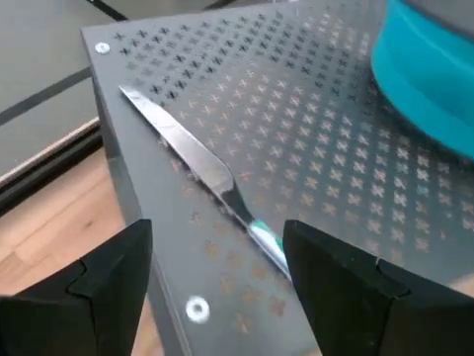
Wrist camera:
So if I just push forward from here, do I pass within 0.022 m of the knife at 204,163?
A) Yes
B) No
A)
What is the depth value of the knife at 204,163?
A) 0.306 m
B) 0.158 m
B)
